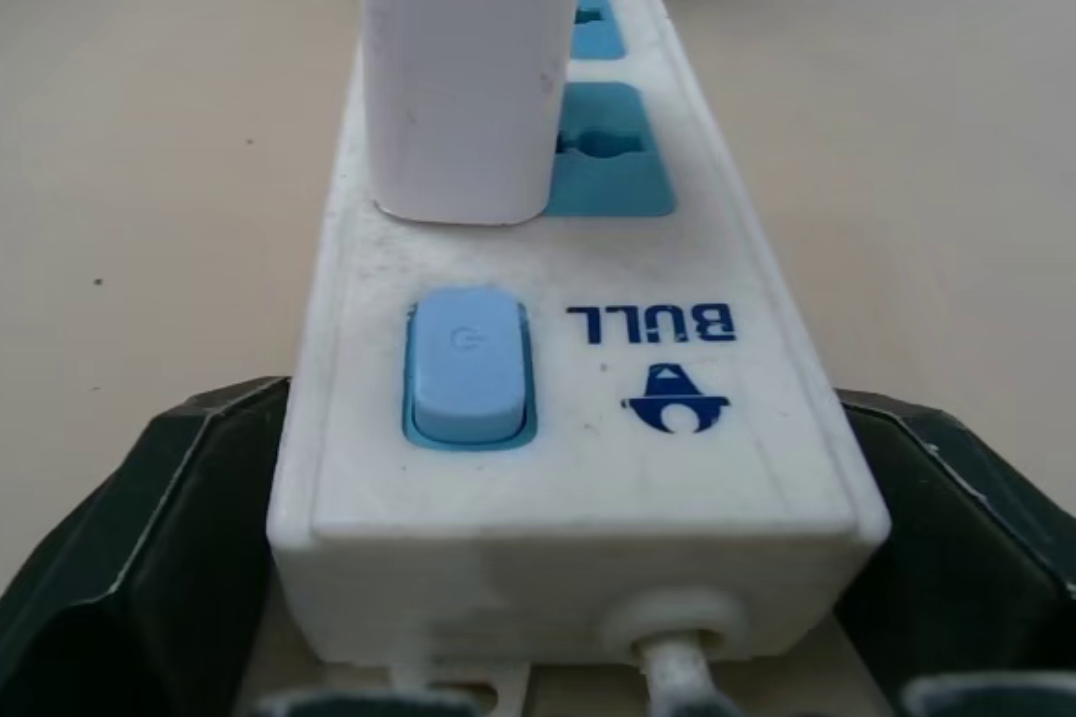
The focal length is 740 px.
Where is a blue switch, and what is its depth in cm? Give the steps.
Pixel: (471, 369)
Edge pixels: (404, 367), (529, 367)
Span in pixels = 529 - 404 = 125 px
Real span ≈ 1.3 cm
Depth = focal length × real span / span in pixels = 740 × 1.3 / 125 = 7.7 cm
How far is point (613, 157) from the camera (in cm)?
9.9
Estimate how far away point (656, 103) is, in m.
0.11
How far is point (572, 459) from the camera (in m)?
0.07
